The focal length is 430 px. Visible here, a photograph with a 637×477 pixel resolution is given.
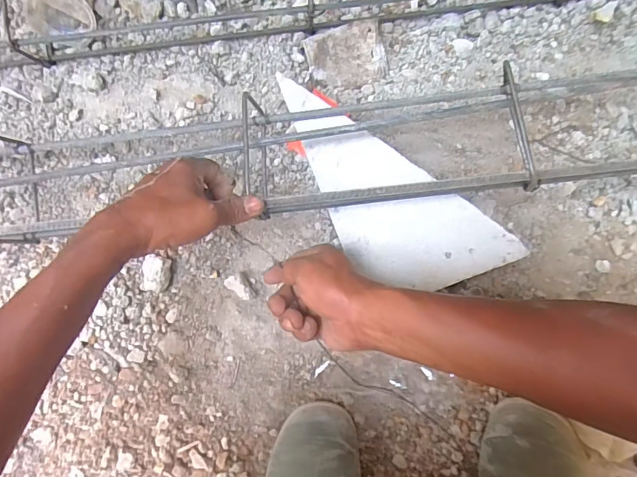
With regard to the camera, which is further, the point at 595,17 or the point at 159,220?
the point at 595,17

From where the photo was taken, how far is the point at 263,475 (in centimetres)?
51.5

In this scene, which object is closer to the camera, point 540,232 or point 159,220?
point 159,220

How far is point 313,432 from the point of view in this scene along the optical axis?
0.481 metres

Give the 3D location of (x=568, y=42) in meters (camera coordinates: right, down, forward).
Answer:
(0.313, -0.245, 0.544)

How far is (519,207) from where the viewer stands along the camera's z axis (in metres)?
0.540

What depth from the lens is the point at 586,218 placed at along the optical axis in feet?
1.740

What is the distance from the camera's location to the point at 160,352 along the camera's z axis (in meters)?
0.529

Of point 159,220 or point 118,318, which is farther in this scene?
point 118,318

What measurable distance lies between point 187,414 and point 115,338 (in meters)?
0.127

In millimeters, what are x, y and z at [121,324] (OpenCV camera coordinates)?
(-240, 104, 530)

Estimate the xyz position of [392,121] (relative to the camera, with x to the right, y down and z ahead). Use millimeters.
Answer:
(74, -116, 431)

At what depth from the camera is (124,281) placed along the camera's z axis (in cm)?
53.5

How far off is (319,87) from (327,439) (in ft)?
1.359

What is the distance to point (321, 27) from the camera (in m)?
0.544

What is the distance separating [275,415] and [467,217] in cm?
32.2

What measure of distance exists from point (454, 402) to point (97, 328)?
43.8 centimetres

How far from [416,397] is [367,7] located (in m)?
0.484

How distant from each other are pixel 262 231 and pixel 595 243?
40.9 cm

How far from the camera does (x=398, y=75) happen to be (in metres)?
0.545

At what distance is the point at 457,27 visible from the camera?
1.753 feet
